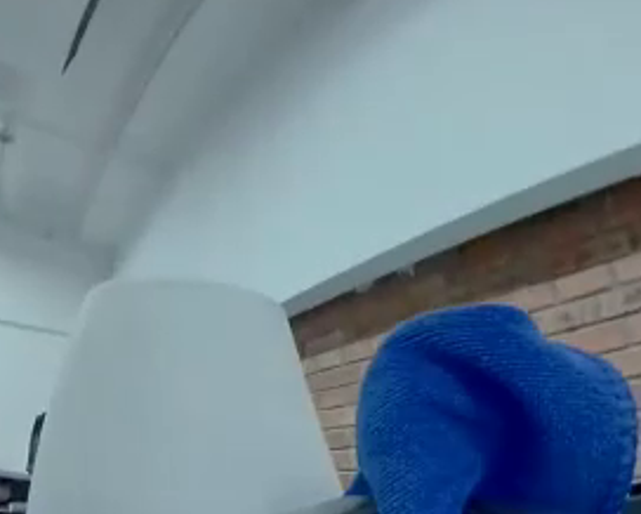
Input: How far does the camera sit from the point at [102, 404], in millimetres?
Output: Along the camera's viewing axis, the point at [102, 404] is 167 mm out.
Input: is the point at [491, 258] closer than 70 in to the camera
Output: yes
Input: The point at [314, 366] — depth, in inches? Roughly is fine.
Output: The point at [314, 366] sits 44 in from the camera.
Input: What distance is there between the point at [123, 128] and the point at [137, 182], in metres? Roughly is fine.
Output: Measured in 3D, the distance from the point at [123, 128] to the point at [137, 182] is 0.58 m.
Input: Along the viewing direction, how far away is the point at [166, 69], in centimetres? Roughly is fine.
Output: The range from the camera to the point at [166, 69] is 228 cm.
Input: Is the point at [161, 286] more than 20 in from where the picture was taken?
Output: no
